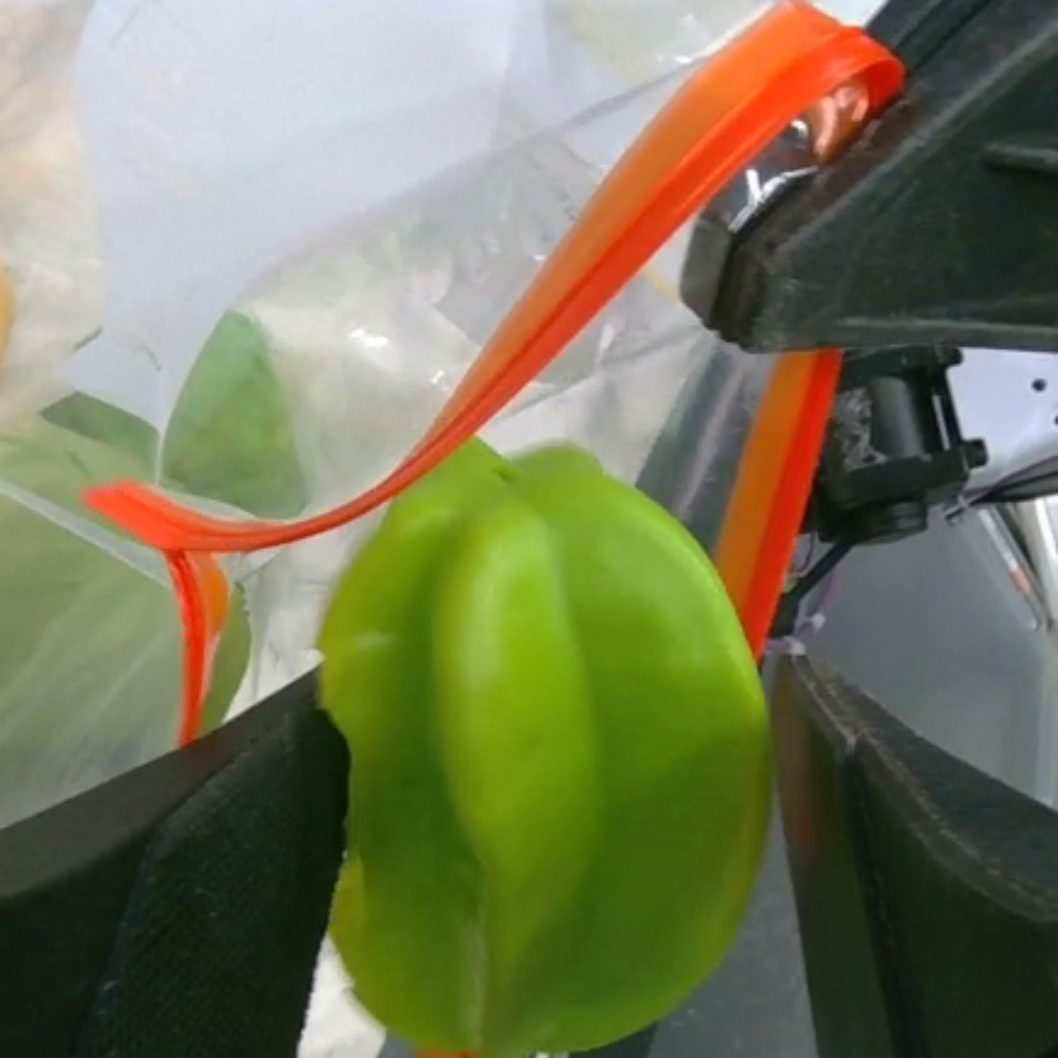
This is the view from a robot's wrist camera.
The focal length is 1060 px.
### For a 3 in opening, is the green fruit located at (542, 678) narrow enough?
Yes.

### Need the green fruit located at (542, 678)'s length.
3.0 in.

